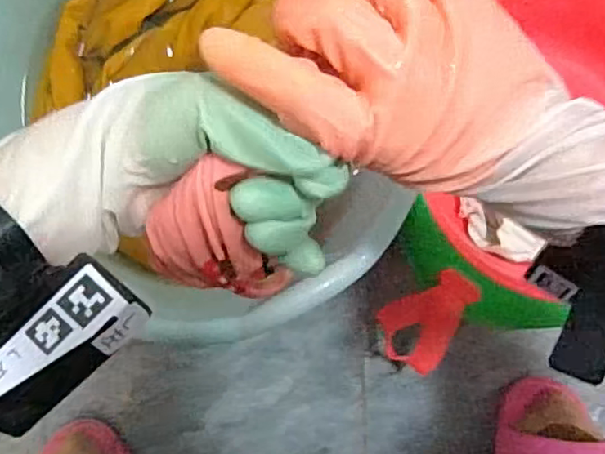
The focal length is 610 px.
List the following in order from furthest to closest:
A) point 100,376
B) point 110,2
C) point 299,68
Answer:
point 100,376 → point 110,2 → point 299,68

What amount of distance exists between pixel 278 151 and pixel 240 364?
386mm

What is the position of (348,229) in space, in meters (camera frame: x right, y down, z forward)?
(0.035, 0.002, 0.465)

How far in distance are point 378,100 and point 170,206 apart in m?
0.100

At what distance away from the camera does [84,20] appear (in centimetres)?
49.1

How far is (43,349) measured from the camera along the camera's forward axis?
0.726ft

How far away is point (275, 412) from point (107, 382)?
158 mm

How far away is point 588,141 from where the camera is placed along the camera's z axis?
238 mm

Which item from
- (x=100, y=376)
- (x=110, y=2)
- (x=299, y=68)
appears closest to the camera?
(x=299, y=68)

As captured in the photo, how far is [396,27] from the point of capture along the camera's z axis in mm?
219

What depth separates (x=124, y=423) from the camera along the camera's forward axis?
0.570 m

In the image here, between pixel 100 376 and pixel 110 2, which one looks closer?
pixel 110 2

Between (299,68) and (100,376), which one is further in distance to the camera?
(100,376)

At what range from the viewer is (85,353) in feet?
0.750

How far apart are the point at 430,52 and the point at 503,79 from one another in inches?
1.54

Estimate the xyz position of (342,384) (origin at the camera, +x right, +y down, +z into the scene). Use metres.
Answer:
(0.038, 0.150, 0.582)

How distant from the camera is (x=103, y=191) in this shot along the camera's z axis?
251 mm

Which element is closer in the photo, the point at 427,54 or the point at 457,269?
the point at 427,54

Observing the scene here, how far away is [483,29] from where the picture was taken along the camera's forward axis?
230 millimetres

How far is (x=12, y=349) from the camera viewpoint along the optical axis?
0.729ft

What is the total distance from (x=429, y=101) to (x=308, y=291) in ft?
0.739

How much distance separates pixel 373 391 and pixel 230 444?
0.473ft

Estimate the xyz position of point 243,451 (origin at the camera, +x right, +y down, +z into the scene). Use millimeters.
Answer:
(-56, 212, 577)
